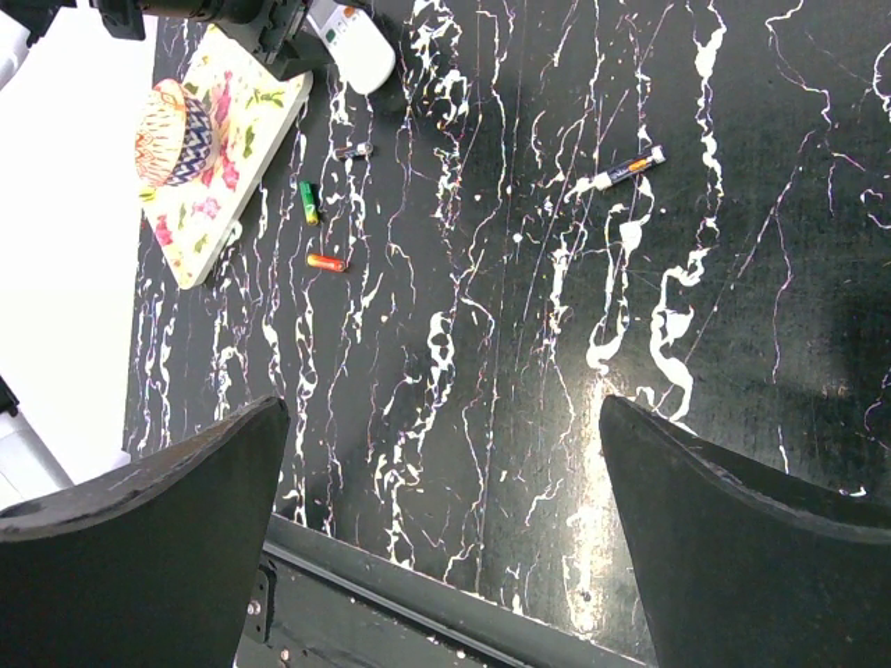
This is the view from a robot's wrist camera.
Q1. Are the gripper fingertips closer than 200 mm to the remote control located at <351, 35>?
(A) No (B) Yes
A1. (A) No

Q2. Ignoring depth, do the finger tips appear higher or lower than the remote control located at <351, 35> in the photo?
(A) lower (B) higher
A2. (A) lower

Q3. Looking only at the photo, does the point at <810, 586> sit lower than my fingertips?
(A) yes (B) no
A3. (A) yes

